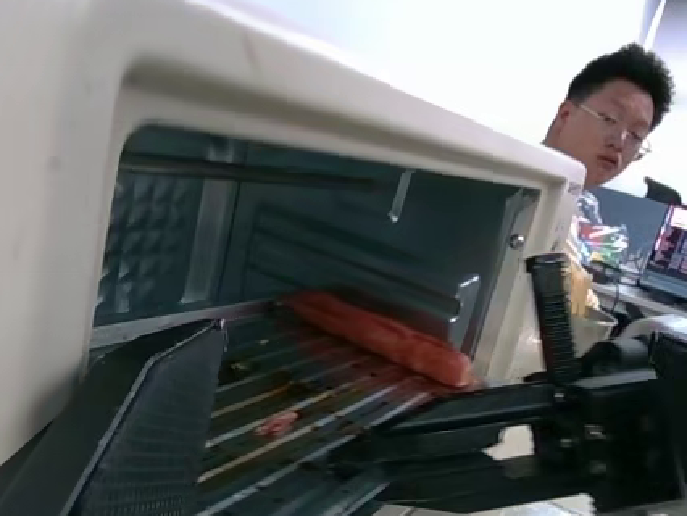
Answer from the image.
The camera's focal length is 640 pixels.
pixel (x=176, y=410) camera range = 0.082 metres
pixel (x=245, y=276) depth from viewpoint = 0.410 metres
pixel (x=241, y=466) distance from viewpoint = 0.197 metres
